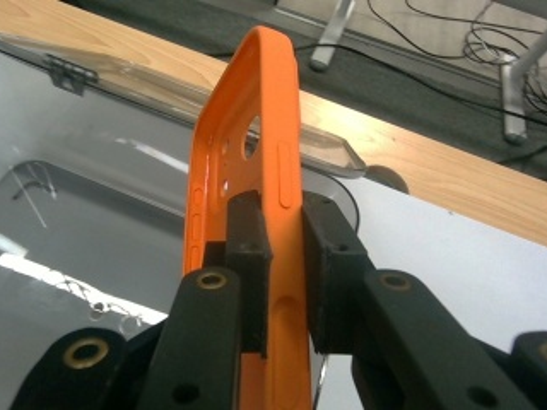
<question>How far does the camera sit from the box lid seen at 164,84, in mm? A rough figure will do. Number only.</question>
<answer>334</answer>
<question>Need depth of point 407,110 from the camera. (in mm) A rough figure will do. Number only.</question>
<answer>1432</answer>
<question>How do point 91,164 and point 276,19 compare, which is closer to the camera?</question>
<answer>point 91,164</answer>
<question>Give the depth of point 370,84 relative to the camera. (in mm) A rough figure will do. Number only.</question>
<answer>1462</answer>
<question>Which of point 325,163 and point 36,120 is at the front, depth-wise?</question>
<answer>point 325,163</answer>
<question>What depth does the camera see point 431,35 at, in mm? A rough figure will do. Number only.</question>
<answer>1740</answer>
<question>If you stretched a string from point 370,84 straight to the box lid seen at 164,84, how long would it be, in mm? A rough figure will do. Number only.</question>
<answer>1272</answer>
